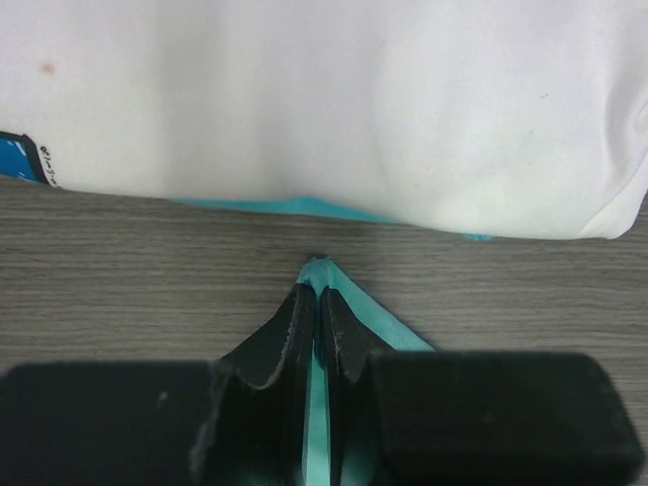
nearer of the spot at (630, 261) and the spot at (381, 405): spot at (381, 405)
estimated depth of the spot at (397, 44) (metres): 0.109
distance camera to the spot at (211, 62) (metres): 0.099
the spot at (456, 264) depth (from camera) (metres): 0.164
Euclidean the spot at (310, 312)–the spot at (381, 405) (metres): 0.085
distance camera to the spot at (310, 312) (metres): 0.116
spatial distance the spot at (211, 62) to the spot at (630, 261) (metres): 0.181
the spot at (575, 104) depth (from camera) (metres): 0.119
